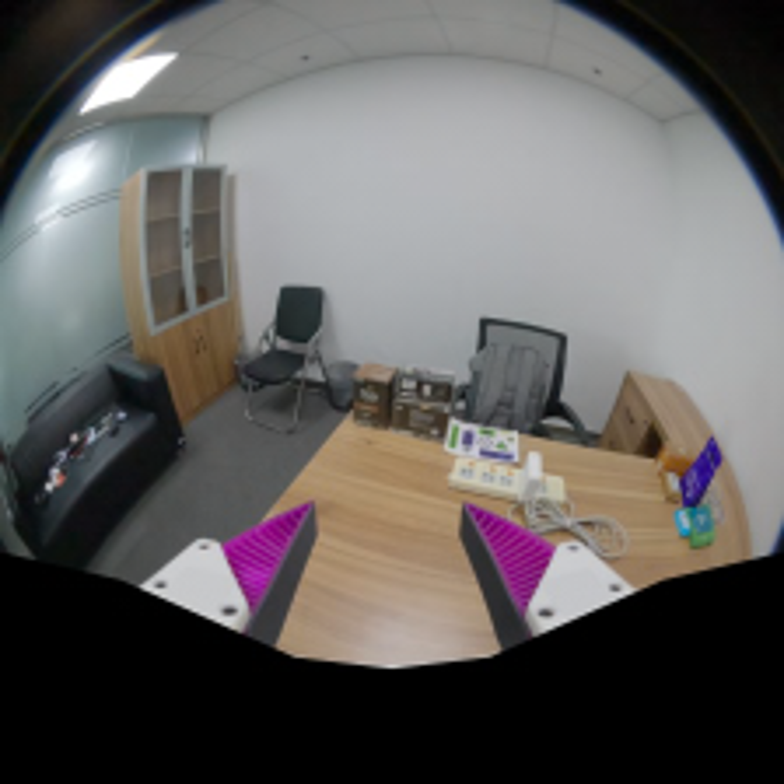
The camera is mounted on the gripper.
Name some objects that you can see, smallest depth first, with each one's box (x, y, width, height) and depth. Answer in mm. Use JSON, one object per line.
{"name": "white power adapter", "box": [518, 452, 28, 48], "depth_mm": 522}
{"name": "white coiled cable", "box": [508, 497, 122, 63], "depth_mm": 546}
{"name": "white power strip", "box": [448, 458, 119, 46], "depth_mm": 612}
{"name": "brown cardboard box", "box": [396, 368, 59, 34], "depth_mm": 715}
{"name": "brown cardboard box", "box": [354, 364, 42, 63], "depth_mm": 743}
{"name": "brown cardboard box", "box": [392, 399, 60, 42], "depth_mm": 747}
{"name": "wooden cabinet", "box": [598, 371, 98, 87], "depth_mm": 1004}
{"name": "gray backpack", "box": [469, 343, 77, 91], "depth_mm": 1137}
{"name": "black office chair", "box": [458, 318, 134, 126], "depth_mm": 1201}
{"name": "wooden cabinet", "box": [119, 168, 119, 256], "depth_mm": 1296}
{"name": "black office chair", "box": [242, 287, 84, 147], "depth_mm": 1952}

